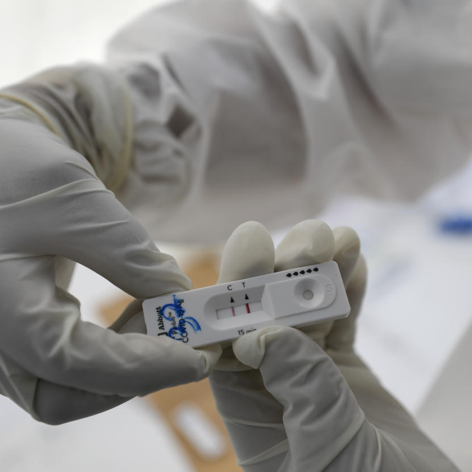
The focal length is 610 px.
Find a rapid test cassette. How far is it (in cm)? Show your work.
Pixel: (249, 305)
Edges: (146, 323), (344, 289)
Apparent size = √((344 - 146)² + (323 - 289)²) = 201 px
Real size ≈ 6.9 cm
Depth = focal length × real size / apparent size = 610 × 6.9 / 201 = 20.9 cm
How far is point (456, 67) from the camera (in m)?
0.290
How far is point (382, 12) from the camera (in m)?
0.302
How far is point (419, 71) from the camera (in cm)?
29.9
